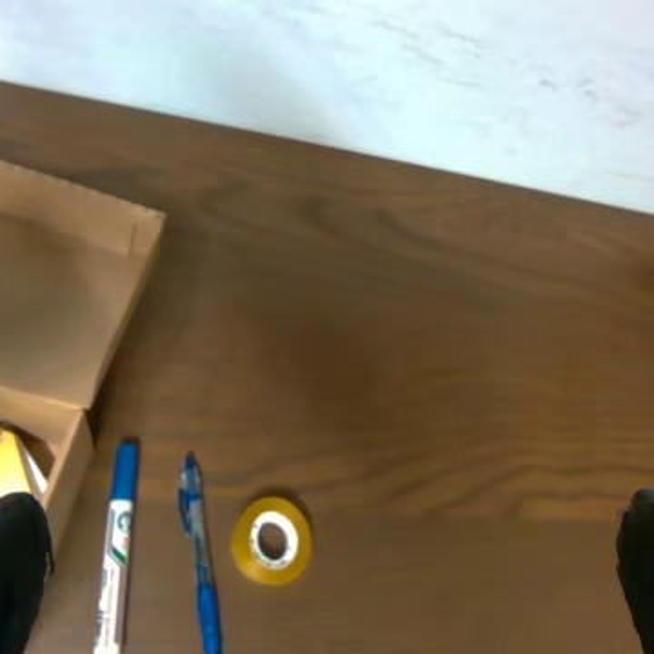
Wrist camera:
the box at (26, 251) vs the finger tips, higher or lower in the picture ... Higher
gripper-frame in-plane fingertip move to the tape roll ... Left by 43mm / down by 245mm
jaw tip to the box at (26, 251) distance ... 400mm
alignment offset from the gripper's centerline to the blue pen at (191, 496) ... Left by 98mm / down by 210mm
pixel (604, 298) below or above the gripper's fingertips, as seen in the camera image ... Above
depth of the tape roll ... 398mm
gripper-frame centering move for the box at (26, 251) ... Left by 219mm / down by 56mm
